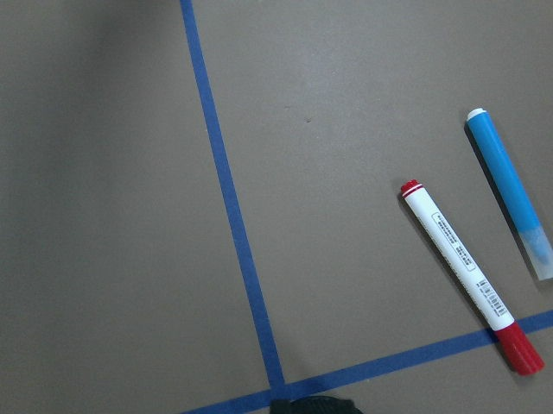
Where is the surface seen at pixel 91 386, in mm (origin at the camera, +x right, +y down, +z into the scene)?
(-120, 117, 257)

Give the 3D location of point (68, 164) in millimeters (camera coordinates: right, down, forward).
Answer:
(-160, -32, 306)

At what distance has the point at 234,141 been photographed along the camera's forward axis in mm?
309

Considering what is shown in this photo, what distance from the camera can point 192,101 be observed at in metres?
0.321

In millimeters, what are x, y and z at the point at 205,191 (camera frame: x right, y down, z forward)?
(-53, -11, 297)

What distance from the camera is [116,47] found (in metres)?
0.338

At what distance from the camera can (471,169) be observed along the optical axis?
0.299 meters

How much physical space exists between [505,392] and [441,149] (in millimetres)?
172

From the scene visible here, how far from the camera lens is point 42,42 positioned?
13.44 inches

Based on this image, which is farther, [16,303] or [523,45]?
[523,45]

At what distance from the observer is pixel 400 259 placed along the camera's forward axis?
27.9cm

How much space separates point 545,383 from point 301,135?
0.235m

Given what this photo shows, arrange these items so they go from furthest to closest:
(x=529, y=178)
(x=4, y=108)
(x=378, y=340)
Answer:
(x=4, y=108) → (x=529, y=178) → (x=378, y=340)

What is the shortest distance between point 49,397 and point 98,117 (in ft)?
0.668

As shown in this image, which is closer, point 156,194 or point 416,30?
point 156,194

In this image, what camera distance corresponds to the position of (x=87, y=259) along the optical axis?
0.927 ft

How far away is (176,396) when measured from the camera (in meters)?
0.254

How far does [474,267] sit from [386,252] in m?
0.057

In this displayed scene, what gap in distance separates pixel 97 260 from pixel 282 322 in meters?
0.137

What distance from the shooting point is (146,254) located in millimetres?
283

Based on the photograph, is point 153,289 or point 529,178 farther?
point 529,178

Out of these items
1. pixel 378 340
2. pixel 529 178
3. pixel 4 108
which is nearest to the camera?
pixel 378 340

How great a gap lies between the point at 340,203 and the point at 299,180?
0.115ft
